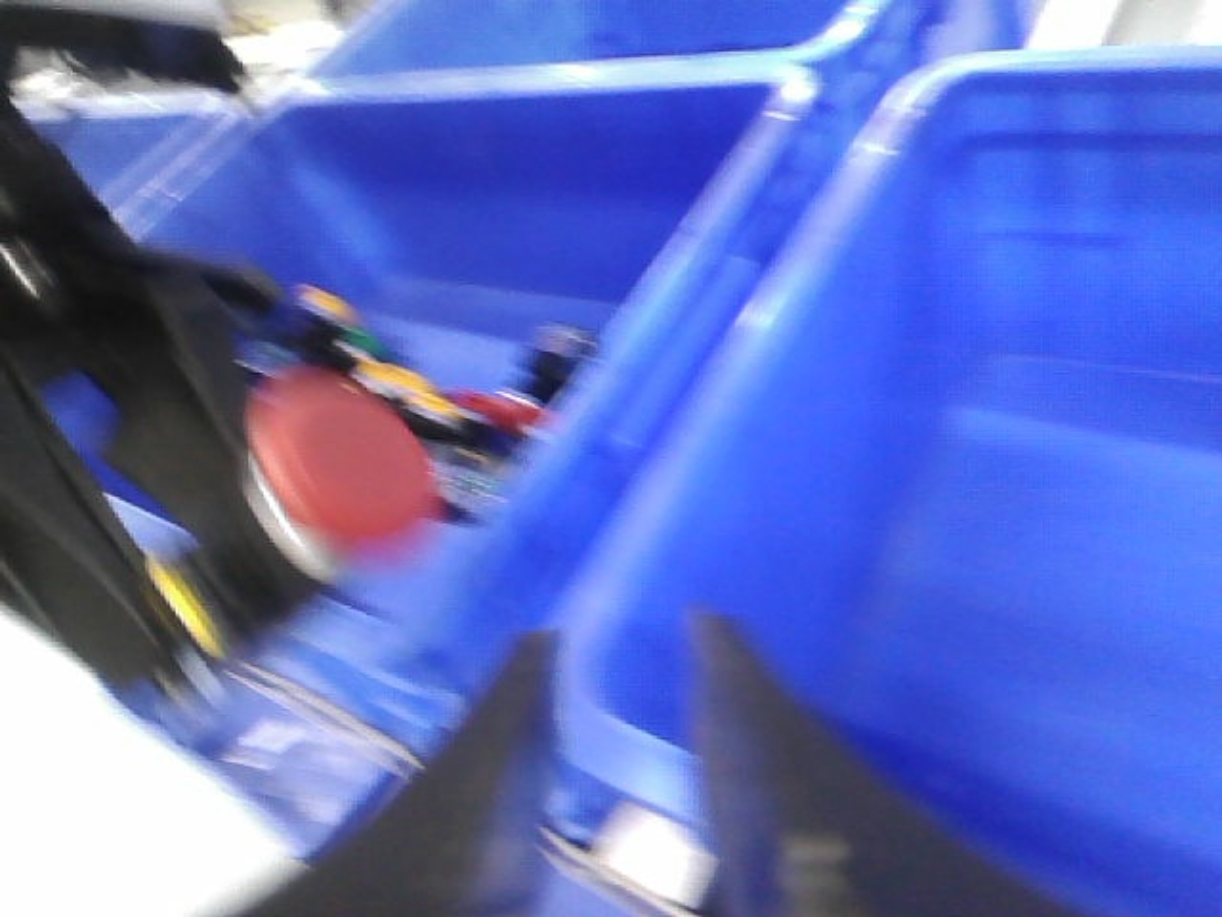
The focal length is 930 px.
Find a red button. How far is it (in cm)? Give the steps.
Pixel: (346, 467)
Endpoints: (292, 370), (386, 537)
Size in the image = √((386 − 292)² + (537 − 370)²) = 192 px
True size ≈ 3.9 cm
Distance from the camera = focal length × true size / size in the image = 930 × 3.9 / 192 = 18.9 cm
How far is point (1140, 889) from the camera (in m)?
0.30
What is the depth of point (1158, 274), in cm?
38.2
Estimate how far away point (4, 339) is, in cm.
19.3
